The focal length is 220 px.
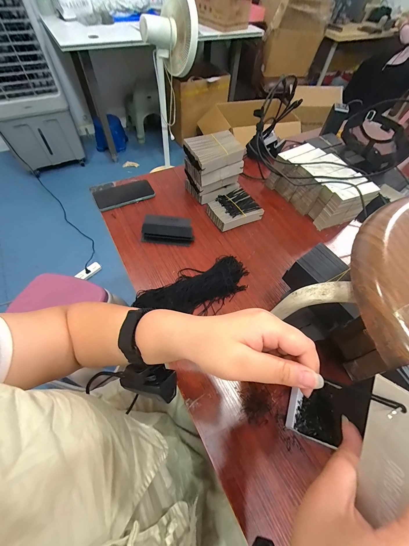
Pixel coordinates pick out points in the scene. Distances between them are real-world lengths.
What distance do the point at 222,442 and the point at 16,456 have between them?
0.298m

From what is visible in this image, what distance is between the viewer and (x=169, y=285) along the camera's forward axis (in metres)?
0.499

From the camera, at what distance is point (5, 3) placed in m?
1.159

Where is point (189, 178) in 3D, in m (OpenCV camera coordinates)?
(-0.042, -0.269, 0.633)

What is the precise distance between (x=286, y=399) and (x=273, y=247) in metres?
0.357

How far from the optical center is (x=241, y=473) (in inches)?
13.44

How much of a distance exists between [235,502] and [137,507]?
0.205 meters

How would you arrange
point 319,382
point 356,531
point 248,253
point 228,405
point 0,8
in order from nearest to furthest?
point 356,531 → point 319,382 → point 228,405 → point 248,253 → point 0,8

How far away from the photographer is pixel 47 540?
0.489 ft

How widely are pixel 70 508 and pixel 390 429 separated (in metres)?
0.228

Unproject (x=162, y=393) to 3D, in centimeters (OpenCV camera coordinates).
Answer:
(-4.8, 13.9, 25.6)

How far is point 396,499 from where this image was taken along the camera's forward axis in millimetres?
127

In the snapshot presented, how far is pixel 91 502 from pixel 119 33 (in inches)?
94.19

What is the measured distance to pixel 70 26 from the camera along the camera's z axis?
160.2 cm

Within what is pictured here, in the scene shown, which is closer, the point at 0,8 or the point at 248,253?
the point at 248,253

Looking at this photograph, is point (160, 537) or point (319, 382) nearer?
point (319, 382)

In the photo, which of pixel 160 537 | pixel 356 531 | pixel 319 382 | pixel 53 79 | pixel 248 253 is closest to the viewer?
pixel 356 531

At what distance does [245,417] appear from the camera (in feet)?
1.249

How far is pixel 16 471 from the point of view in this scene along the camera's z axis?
0.155 metres

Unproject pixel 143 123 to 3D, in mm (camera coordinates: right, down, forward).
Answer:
(-572, -1395, 2079)

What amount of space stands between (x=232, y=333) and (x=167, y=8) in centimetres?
164.5

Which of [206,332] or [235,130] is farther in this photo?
[235,130]

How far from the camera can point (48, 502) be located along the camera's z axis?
158 mm
